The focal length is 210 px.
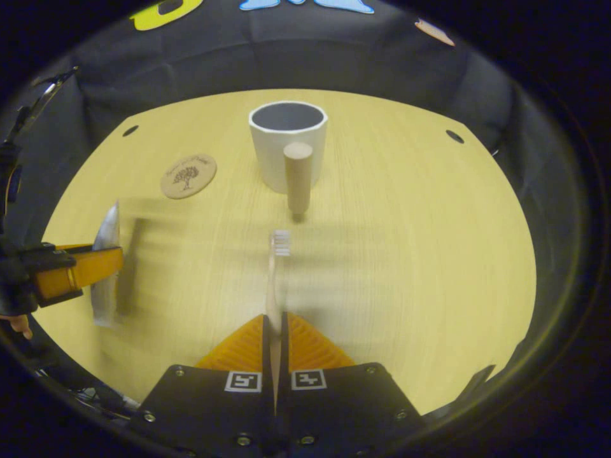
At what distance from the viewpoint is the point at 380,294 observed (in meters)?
0.196

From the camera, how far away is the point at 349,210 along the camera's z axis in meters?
0.247

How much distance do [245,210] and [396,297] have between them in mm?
200

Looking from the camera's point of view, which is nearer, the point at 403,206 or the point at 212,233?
the point at 212,233

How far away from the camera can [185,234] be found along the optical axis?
0.710ft

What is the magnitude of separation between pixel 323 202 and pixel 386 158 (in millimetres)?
155

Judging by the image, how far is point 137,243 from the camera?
204 mm

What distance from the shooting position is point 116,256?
0.139 meters

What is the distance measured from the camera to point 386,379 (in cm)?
6.6

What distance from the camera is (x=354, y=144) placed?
31.5 cm

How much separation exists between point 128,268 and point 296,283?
0.680ft

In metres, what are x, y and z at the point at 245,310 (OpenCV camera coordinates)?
(-0.055, 0.087, 0.180)

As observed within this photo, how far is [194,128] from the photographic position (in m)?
0.329

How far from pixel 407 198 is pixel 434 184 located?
0.081m

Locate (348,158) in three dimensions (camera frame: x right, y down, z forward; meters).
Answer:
(0.067, -0.120, 0.295)

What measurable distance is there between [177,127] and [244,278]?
39.3 cm

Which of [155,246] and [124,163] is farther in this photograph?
[124,163]

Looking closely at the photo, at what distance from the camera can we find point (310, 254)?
0.216m

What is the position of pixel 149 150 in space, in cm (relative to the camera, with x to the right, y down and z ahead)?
(-29.0, -18.7, 29.8)

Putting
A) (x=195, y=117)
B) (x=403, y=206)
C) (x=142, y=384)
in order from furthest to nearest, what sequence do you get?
(x=195, y=117) > (x=403, y=206) > (x=142, y=384)

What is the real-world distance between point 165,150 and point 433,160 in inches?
19.08

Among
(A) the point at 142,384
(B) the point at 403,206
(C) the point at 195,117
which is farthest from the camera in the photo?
(C) the point at 195,117

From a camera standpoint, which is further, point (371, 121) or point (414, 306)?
point (371, 121)
